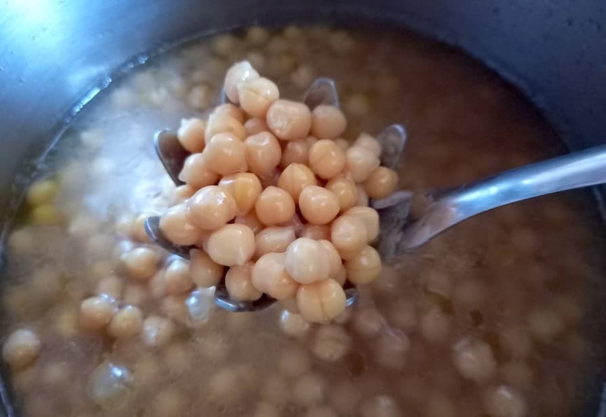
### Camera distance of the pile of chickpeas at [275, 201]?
It's 0.232 m away.

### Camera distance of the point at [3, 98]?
It's 0.276 m away.

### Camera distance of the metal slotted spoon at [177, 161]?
It's 0.258 m away.

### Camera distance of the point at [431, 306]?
It's 0.255 m away.

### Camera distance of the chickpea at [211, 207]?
It's 0.226 m away.

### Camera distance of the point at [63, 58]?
It's 0.293 m away.

